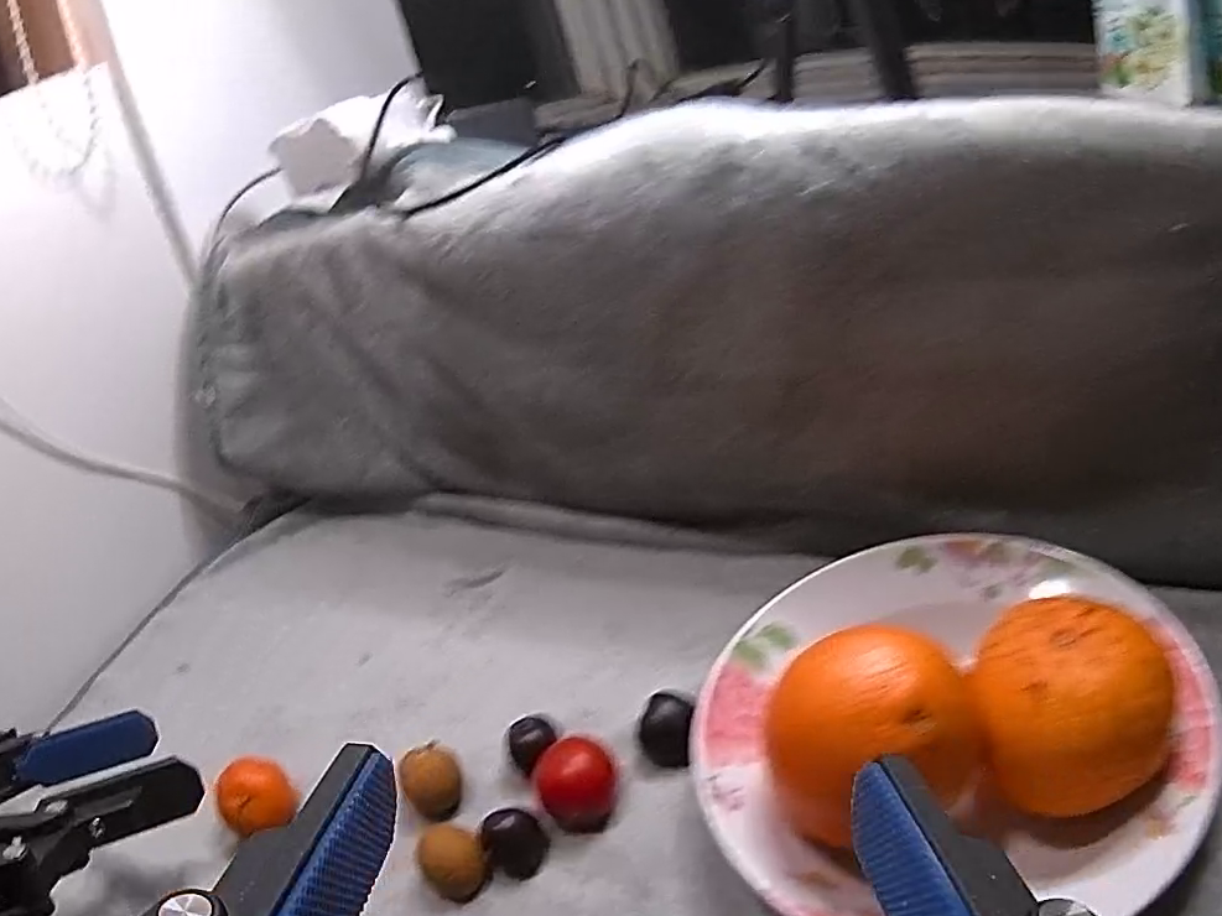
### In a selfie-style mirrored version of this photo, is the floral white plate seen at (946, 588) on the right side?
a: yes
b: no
b

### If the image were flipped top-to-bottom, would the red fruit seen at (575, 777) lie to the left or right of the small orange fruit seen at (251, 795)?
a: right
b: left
a

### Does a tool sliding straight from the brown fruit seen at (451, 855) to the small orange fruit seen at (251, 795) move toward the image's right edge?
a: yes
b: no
b

